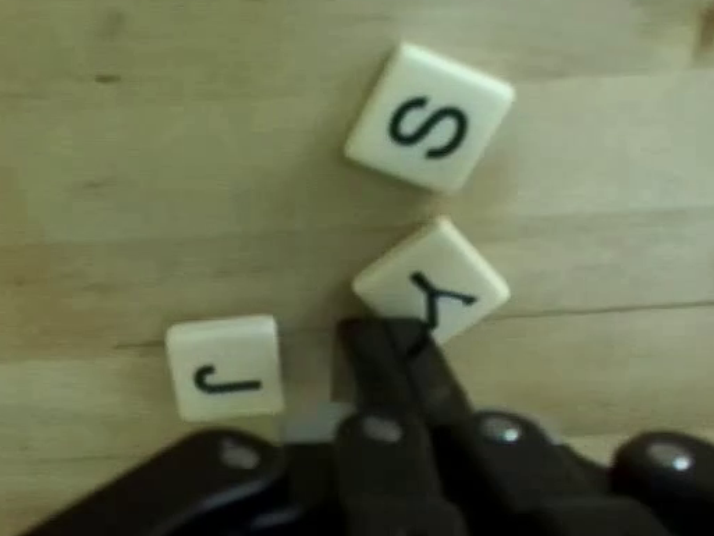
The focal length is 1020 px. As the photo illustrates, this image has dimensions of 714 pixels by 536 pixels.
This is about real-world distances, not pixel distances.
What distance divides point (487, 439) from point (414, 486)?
0.057 feet

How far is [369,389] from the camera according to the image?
144 mm

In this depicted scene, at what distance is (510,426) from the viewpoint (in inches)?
5.20

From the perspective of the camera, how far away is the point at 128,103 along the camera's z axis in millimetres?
151

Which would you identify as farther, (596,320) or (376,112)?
(596,320)

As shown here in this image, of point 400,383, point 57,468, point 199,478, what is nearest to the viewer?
point 199,478

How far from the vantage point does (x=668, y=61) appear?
0.522 feet

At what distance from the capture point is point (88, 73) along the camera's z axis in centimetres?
14.7

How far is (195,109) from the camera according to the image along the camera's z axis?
0.500ft

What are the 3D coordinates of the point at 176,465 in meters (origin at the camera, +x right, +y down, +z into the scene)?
(-0.021, 0.023, 0.116)

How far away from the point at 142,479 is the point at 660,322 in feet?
0.344

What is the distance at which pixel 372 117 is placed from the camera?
152mm

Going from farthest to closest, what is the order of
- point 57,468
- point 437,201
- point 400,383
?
point 57,468, point 437,201, point 400,383

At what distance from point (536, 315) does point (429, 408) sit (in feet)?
0.153

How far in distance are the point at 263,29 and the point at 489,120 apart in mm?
36

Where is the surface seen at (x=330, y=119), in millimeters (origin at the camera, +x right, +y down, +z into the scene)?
(-4, -23, 156)

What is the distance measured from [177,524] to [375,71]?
0.252ft

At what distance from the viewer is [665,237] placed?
176mm

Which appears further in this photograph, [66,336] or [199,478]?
[66,336]

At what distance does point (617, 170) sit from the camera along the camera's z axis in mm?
168

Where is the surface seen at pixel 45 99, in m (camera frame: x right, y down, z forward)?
(-0.047, -0.025, 0.148)

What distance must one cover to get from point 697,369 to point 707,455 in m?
0.067
